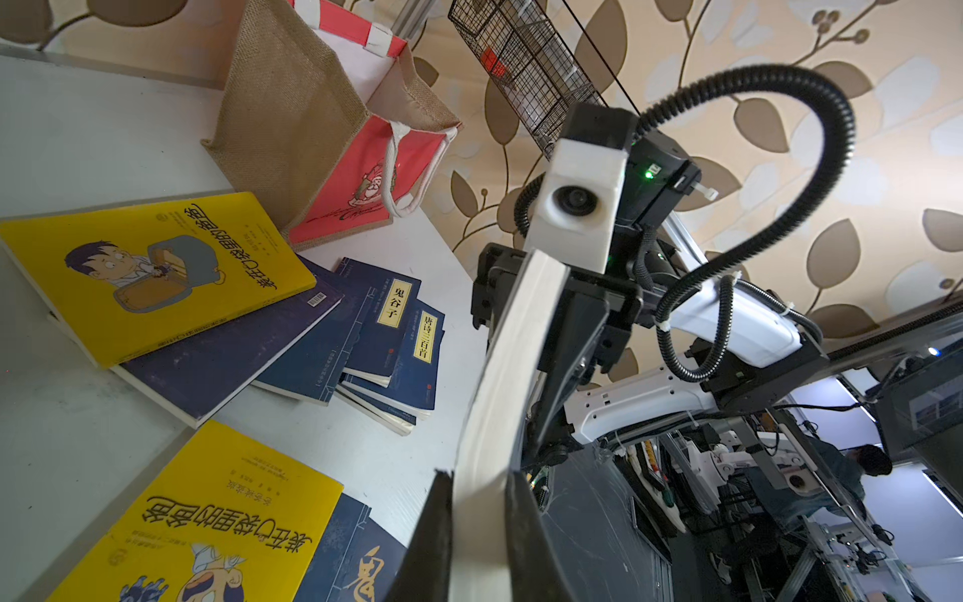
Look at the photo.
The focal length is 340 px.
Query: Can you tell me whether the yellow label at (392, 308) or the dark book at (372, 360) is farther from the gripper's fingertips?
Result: the yellow label
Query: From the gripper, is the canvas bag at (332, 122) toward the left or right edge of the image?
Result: left
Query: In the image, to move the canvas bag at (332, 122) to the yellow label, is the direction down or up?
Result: down
